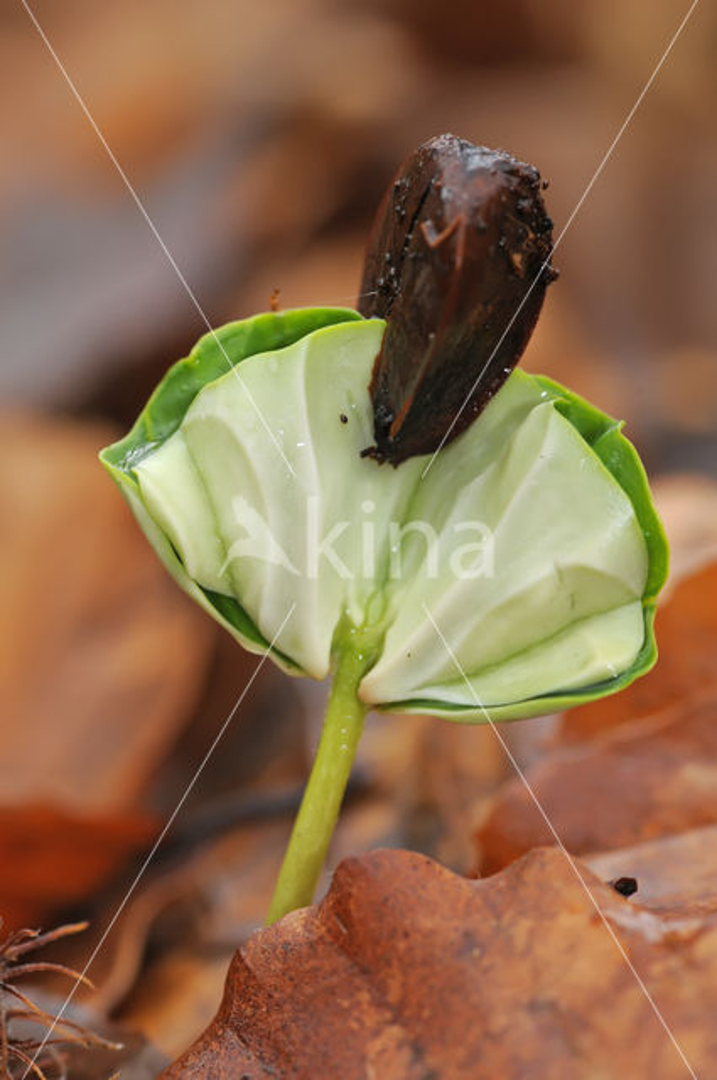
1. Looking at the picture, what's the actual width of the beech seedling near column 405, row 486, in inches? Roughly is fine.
It's about 1 in across.
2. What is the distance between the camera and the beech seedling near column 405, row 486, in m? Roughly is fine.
Its depth is about 0.10 m.
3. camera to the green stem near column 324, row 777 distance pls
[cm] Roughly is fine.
Close to 10 cm.
